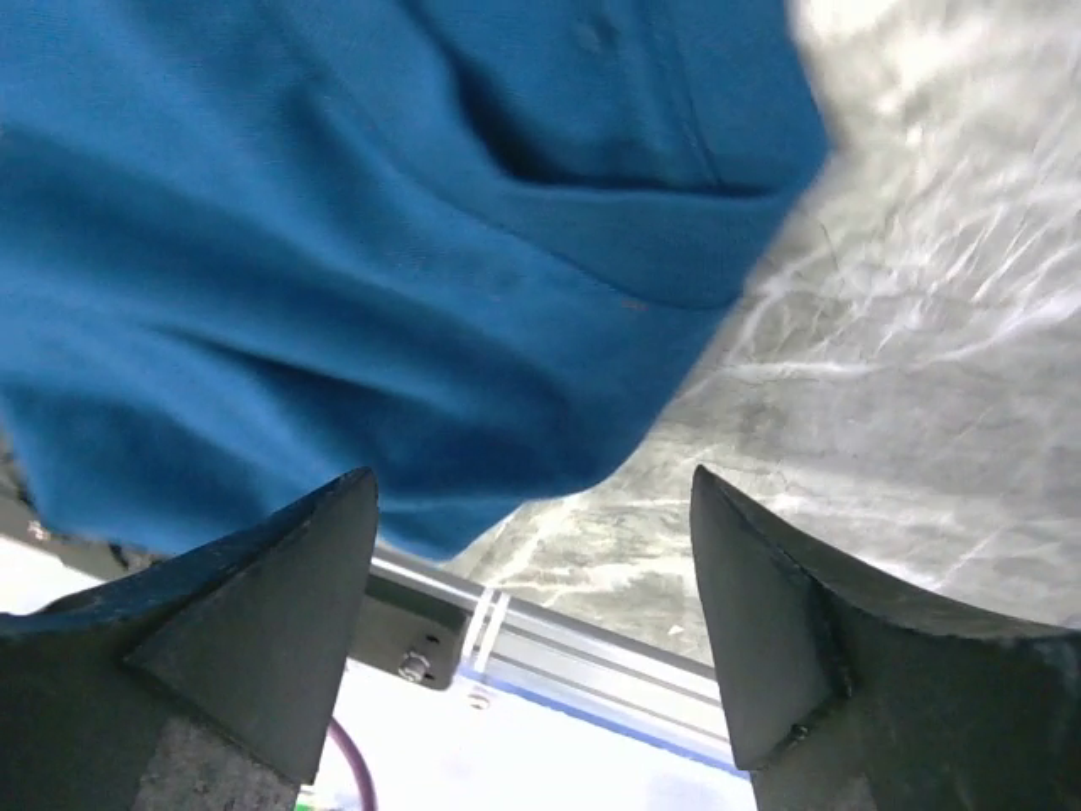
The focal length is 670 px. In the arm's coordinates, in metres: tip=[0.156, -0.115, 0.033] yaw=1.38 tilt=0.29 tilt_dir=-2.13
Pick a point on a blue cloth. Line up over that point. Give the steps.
Blue cloth: pixel (433, 244)
Spot straight below the gripper: (550, 433)
Gap right in the image ≈ -0.027 m
Gap up in the image ≈ 0.044 m
Image right, in the arm's axes = (cos(yaw), sin(yaw)) = (cos(1.38), sin(1.38)) = (0.190, 0.982)
Image up, in the arm's axes = (-sin(yaw), cos(yaw)) = (-0.982, 0.190)
Move = gap right × image right + gap up × image up = -0.027 × (0.190, 0.982) + 0.044 × (-0.982, 0.190) = (-0.048, -0.018) m
Target = tip + move = (0.156, -0.115) + (-0.048, -0.018) = (0.108, -0.133) m
Distance to move = √((-0.048)² + (-0.018)²) = 0.051 m
Lined up before the move (within 0.02 m)? 0.051 ≥ 0.02, so no
